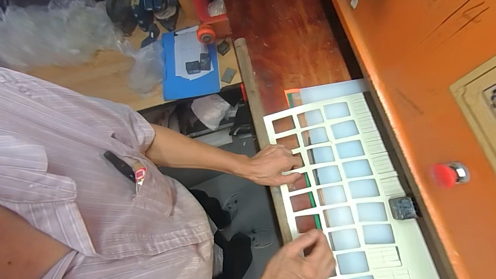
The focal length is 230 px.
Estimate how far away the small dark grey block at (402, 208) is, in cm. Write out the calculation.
Endpoints: (390, 211), (419, 211)
Physical span ≈ 5.8 cm
Span in pixels = 419 − 390 = 29 px
Distance from the camera = focal length × physical span ÷ span in pixels = 230 × 5.8 ÷ 29 = 46.0 cm
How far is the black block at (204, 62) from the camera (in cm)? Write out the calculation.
Endpoints: (205, 53), (205, 70)
Physical span ≈ 6.9 cm
Span in pixels = 70 − 53 = 17 px
Distance from the camera = focal length × physical span ÷ span in pixels = 230 × 6.9 ÷ 17 = 93.4 cm
